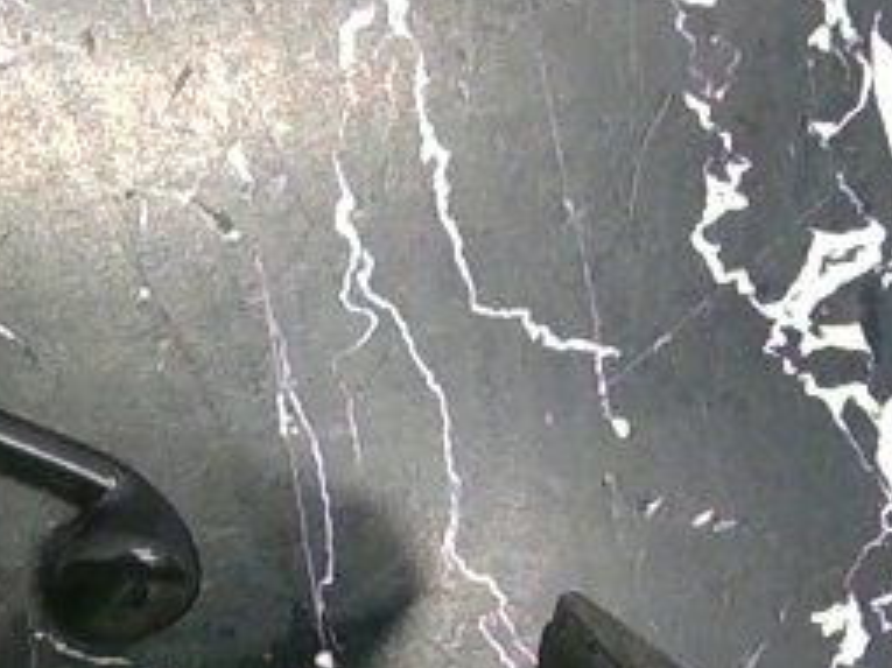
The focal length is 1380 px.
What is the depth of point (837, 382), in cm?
18.3
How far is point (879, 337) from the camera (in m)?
0.184
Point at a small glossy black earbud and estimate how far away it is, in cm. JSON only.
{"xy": [120, 568], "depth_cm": 14.6}
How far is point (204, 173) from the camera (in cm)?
15.3
